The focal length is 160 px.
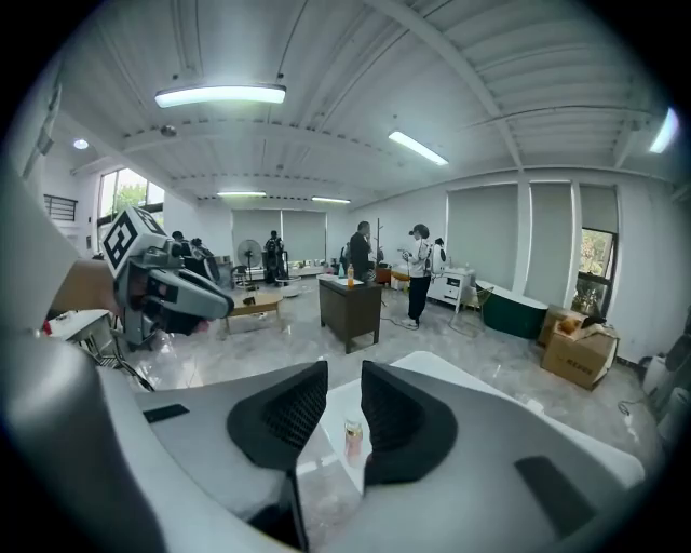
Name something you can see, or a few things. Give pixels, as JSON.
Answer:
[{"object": "bottle", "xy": [353, 437]}]

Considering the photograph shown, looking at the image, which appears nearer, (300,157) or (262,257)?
(300,157)

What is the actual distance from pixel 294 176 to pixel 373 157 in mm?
1994

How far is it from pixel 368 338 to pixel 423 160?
3.40m

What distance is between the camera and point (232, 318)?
2.50 metres

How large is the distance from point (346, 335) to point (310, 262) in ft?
15.29

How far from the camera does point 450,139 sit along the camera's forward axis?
1831mm

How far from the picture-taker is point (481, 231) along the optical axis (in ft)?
9.18

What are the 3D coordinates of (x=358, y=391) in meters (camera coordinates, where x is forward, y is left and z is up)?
(0.671, -0.061, -0.538)

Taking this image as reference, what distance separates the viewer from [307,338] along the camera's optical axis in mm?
2109

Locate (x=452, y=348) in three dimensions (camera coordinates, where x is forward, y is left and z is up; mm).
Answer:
(1803, -1396, -933)

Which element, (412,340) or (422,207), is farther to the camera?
(422,207)

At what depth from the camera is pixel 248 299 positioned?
6.652 ft

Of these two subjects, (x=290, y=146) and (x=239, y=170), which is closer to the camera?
(x=290, y=146)

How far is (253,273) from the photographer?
5.04 meters

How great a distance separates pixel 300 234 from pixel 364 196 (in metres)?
2.62

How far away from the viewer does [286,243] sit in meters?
5.54

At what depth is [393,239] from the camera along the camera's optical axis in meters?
4.76
